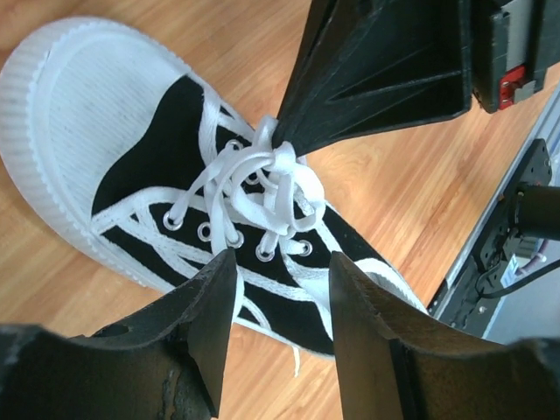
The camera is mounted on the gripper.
In the comparison between the point at (243,174) and the point at (521,145), the closer to the camera is the point at (243,174).
From the lens, the point at (454,259) is about 0.398 meters away.
In camera coordinates, the point at (58,310) has a depth of 0.180 meters.
As the crow flies, the point at (521,145) to the point at (454,259) is 0.187 meters.
Measured from the camera, the point at (185,152) is 0.167 meters away.
The nearer to the camera, of the point at (419,222) and the point at (516,244), is the point at (419,222).
The vector from the point at (419,222) to the point at (243,174) has a length of 0.245 meters.
